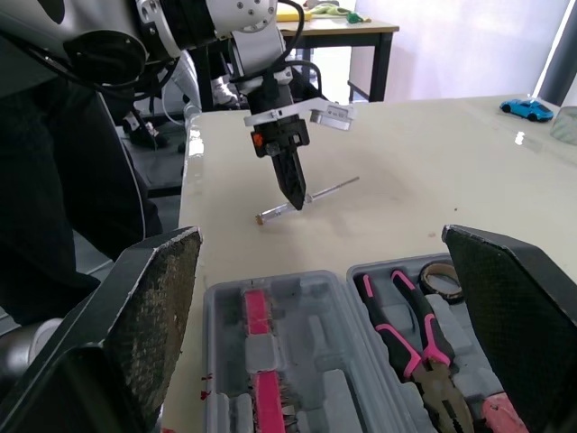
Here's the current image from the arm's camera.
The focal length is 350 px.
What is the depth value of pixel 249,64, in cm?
Somewhere near 35.2 centimeters.
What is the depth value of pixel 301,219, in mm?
Estimated at 426 millimeters.
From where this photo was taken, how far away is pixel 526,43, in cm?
The camera is 90.5 centimeters from pixel 526,43.
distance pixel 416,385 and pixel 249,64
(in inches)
That's roughly 12.5 inches.
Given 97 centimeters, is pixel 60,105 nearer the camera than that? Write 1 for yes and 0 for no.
1
